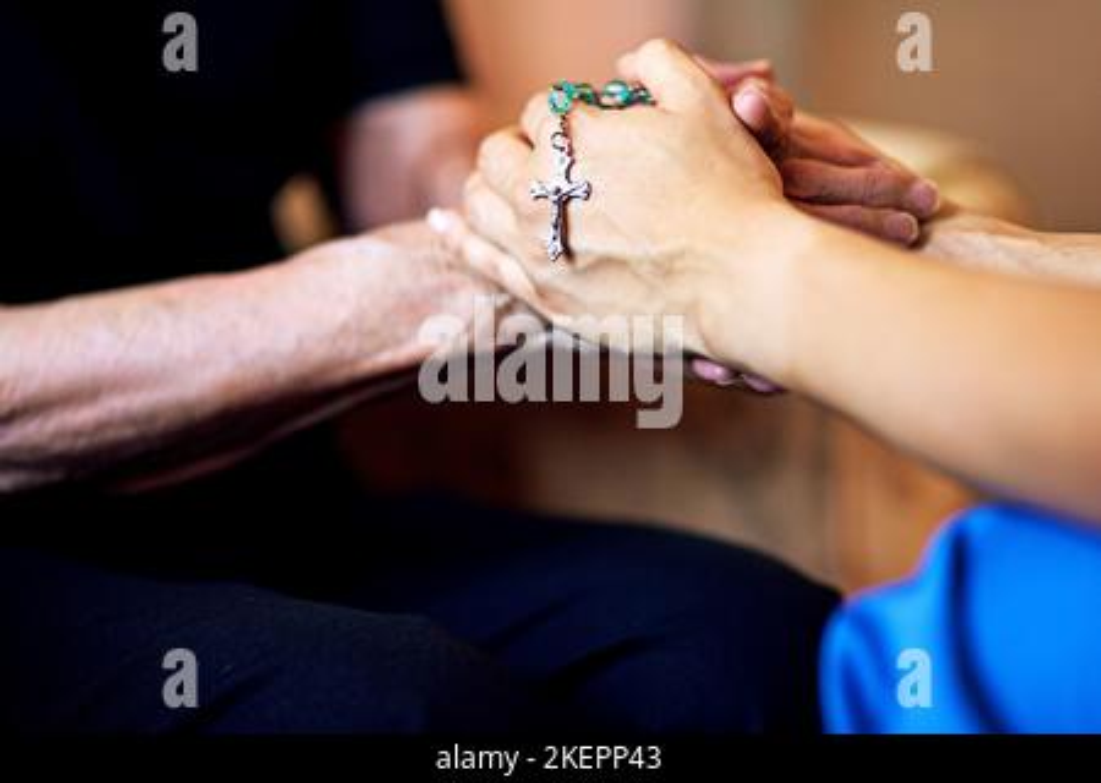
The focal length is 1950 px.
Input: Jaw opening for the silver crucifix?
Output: The silver crucifix: about 0.8 inches.
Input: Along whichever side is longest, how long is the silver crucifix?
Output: Looks like 1.8 inches.
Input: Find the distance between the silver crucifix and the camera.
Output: 24.8 inches.
